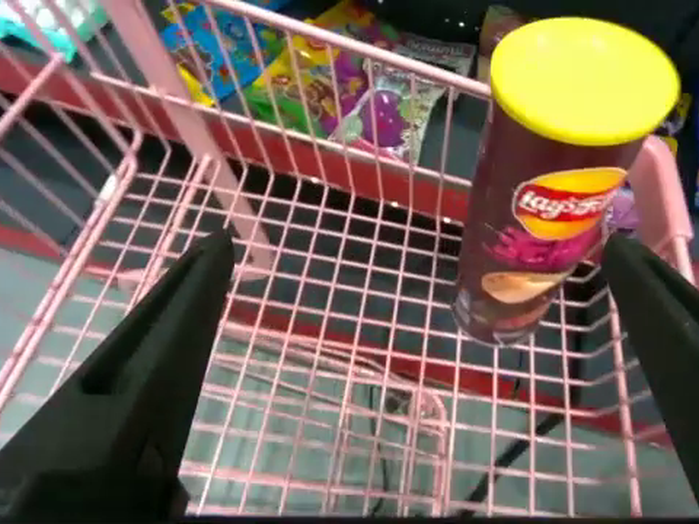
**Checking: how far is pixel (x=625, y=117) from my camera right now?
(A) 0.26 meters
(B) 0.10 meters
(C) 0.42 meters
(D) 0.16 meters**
(D)

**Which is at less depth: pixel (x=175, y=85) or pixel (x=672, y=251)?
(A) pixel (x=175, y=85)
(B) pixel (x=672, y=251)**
(B)

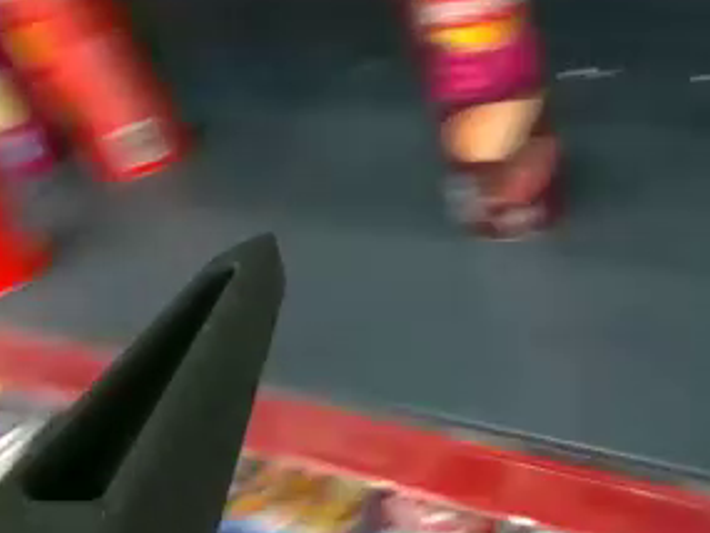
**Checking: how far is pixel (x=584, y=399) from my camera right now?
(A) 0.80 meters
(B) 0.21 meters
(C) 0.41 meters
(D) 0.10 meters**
(C)

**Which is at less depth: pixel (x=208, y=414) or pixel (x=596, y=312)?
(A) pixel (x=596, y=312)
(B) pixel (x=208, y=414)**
(B)

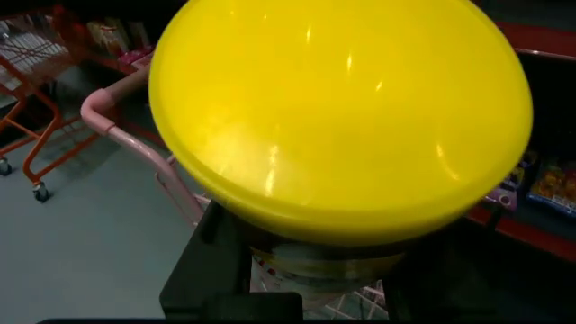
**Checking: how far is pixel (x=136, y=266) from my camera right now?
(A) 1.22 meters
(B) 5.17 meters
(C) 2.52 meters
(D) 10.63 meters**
(A)

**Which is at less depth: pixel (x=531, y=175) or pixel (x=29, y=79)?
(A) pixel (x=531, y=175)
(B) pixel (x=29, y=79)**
(A)

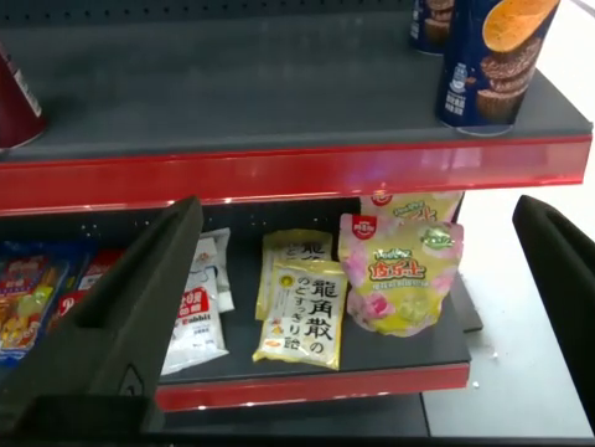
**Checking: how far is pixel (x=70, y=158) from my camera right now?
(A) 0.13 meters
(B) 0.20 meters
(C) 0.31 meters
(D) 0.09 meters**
(C)

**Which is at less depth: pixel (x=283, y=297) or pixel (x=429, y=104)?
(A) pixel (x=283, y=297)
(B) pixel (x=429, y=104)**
(B)

